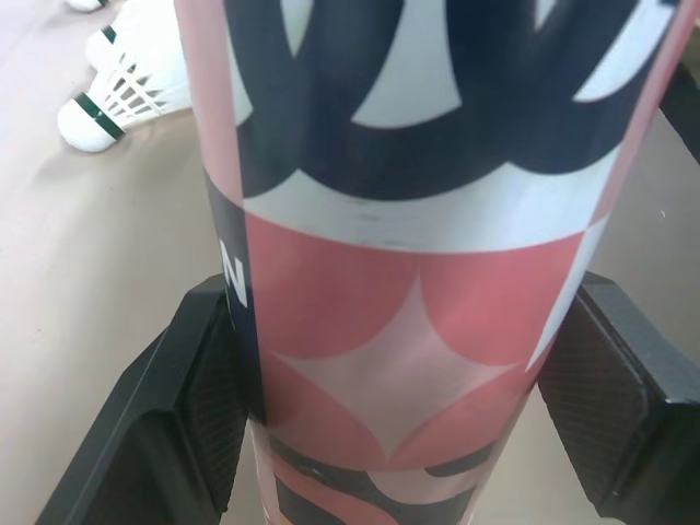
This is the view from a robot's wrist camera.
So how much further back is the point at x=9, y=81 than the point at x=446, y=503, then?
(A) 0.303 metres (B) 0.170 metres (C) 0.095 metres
(B)
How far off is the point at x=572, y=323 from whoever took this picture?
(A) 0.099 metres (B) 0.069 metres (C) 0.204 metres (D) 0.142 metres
(B)
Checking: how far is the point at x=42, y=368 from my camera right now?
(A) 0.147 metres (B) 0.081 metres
(A)
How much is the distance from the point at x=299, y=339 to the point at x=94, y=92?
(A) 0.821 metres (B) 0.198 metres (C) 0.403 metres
(B)
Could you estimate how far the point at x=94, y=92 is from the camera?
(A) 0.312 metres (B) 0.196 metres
(B)
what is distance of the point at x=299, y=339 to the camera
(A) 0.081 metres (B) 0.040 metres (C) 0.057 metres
(C)
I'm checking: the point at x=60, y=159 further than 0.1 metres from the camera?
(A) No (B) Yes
(B)
